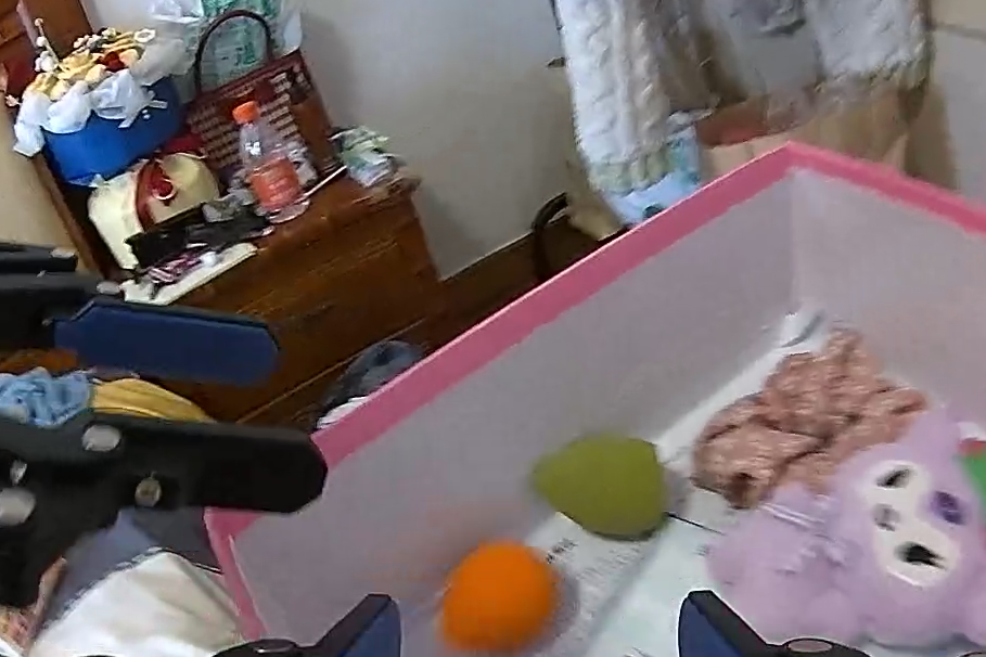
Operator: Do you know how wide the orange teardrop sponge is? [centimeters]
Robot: The orange teardrop sponge: about 4.1 centimeters.
